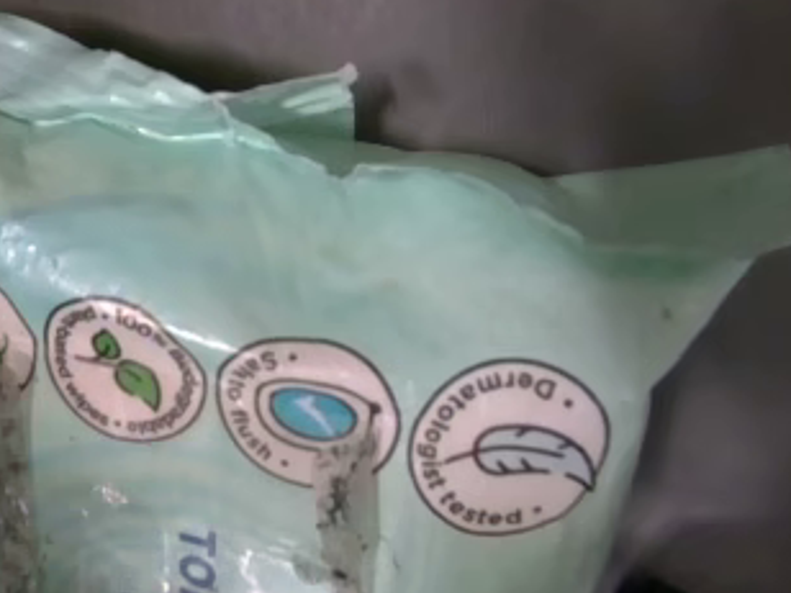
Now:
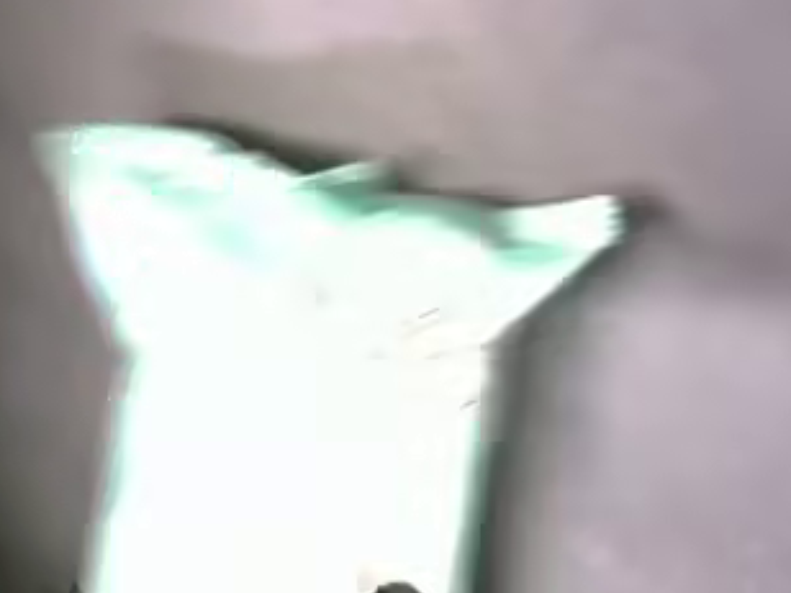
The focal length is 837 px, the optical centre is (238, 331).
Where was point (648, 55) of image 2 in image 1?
out of view
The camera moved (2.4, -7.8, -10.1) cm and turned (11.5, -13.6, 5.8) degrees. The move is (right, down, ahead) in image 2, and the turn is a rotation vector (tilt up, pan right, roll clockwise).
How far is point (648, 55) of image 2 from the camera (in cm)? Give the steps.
Same point in image 1: out of view, so can't triangulate
Estimated depth ≈ 11.0 cm
